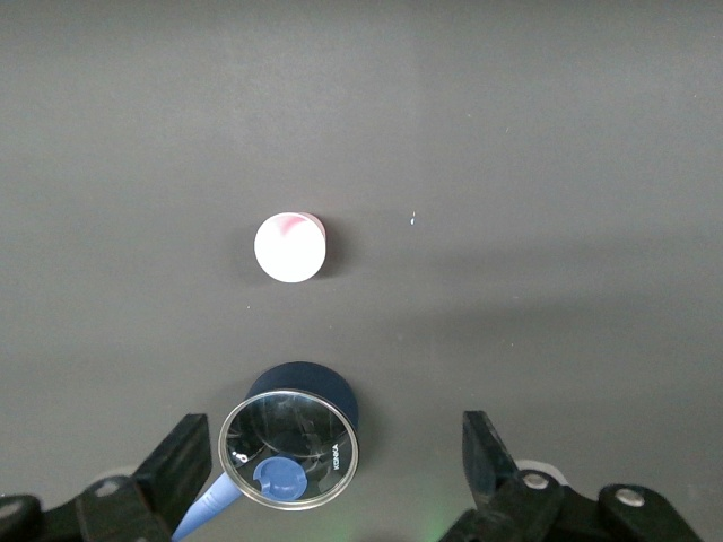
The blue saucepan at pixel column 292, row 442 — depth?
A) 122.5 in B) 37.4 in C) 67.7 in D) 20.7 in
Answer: D
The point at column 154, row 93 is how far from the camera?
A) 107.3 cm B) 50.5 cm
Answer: B
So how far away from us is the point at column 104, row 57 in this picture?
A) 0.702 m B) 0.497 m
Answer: B
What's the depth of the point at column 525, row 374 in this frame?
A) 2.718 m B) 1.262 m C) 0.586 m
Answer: C
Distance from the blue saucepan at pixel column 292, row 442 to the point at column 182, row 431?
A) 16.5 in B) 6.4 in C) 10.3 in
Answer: A
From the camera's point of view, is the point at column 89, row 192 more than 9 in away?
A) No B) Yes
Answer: B
